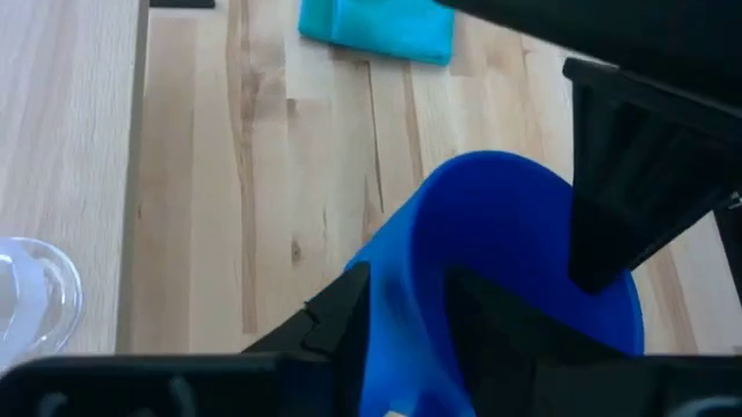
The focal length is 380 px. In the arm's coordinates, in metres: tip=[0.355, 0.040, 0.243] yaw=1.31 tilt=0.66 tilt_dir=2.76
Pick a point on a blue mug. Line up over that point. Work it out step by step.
Blue mug: pixel (482, 219)
Going straight down, the gripper lands at: (364, 313)
Gap right in the image ≈ 0.034 m
Gap up in the image ≈ 0.026 m
Image right, in the arm's axes = (cos(yaw), sin(yaw)) = (cos(1.31), sin(1.31)) = (0.258, 0.966)
Image up, in the arm's axes = (-sin(yaw), cos(yaw)) = (-0.966, 0.258)
Move = gap right × image right + gap up × image up = 0.034 × (0.258, 0.966) + 0.026 × (-0.966, 0.258) = (-0.016, 0.040) m
Goal = tip + move = (0.355, 0.040) + (-0.016, 0.040) = (0.339, 0.080) m
Distance to move = √((-0.016)² + 0.040²) = 0.043 m
Lined up before moving (within 0.02 m)? 0.043 ≥ 0.02, so no
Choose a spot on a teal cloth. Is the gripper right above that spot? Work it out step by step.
Teal cloth: pixel (400, 28)
Going straight down, the gripper lands at: (364, 313)
Gap right in the image ≈ 0.035 m
Gap up in the image ≈ 0.287 m
Image right, in the arm's axes = (cos(yaw), sin(yaw)) = (cos(1.31), sin(1.31)) = (0.258, 0.966)
Image up, in the arm's axes = (-sin(yaw), cos(yaw)) = (-0.966, 0.258)
Move = gap right × image right + gap up × image up = 0.035 × (0.258, 0.966) + 0.287 × (-0.966, 0.258) = (-0.268, 0.108) m
Goal = tip + move = (0.355, 0.040) + (-0.268, 0.108) = (0.087, 0.148) m
Distance to move = √((-0.268)² + 0.108²) = 0.289 m
Lined up (within 0.02 m)? 0.289 ≥ 0.02, so no
